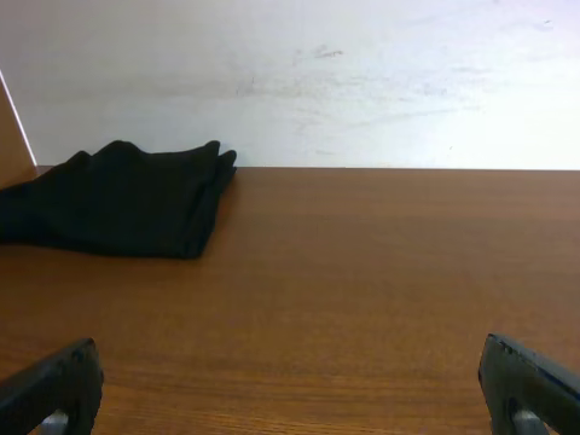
Question: depth from camera for the point at [244, 228]
Round it.
Answer: 0.48 m

Question: I'm trying to figure out how much farther back the point at [179, 166] is than the point at [570, 270]. Any idea? Round it.
Answer: 0.20 m

Question: Compute the depth of the point at [555, 212] in camera coordinates. Round it.
Answer: 0.48 m

Question: How much farther from the viewer is the point at [353, 138] than the point at [127, 400]? Round it.
Answer: 0.32 m

